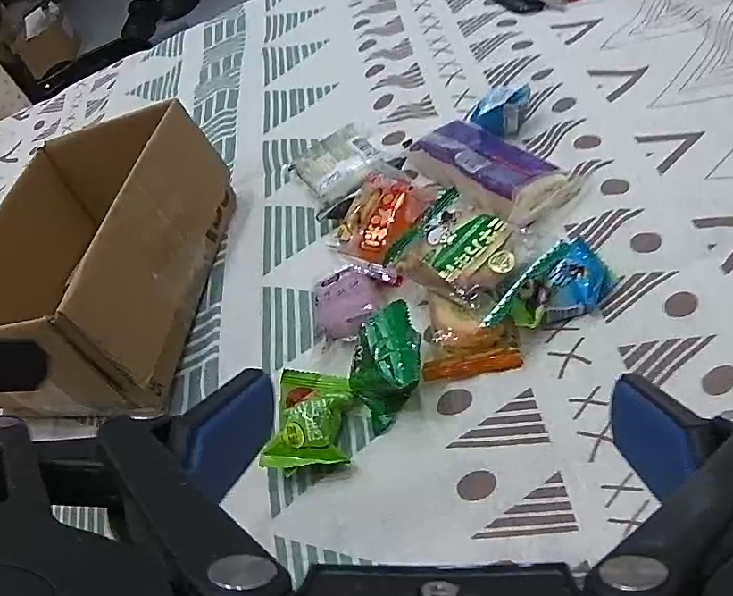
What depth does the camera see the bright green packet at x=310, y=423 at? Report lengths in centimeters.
33.3 cm.

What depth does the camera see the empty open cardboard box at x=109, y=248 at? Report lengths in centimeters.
36.6 cm.

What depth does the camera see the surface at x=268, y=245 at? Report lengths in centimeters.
46.7 cm.

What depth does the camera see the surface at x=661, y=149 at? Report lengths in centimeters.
38.4 cm.

